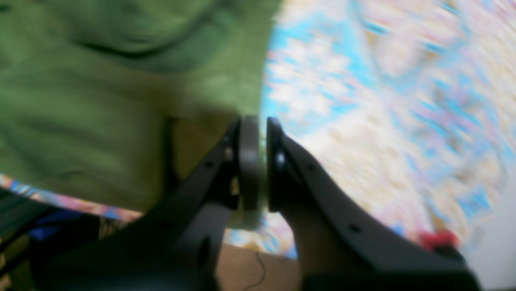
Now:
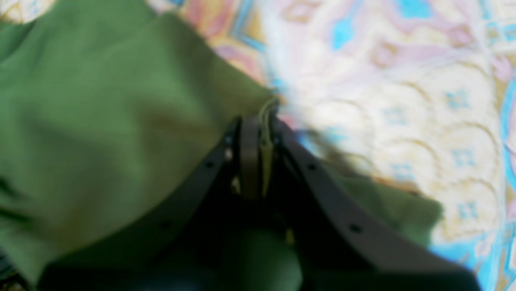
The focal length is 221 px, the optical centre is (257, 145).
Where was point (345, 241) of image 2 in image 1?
on the gripper
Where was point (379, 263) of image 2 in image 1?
on the gripper
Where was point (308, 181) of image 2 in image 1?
on the gripper
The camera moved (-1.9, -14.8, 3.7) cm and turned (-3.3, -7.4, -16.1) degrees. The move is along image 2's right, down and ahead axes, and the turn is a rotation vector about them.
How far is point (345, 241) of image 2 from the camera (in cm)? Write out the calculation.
Match in image 1: it moves with the camera, so can't triangulate
Depth ≈ 5.3 cm
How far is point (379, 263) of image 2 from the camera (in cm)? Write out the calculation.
Match in image 1: it moves with the camera, so can't triangulate
Depth ≈ 4.7 cm
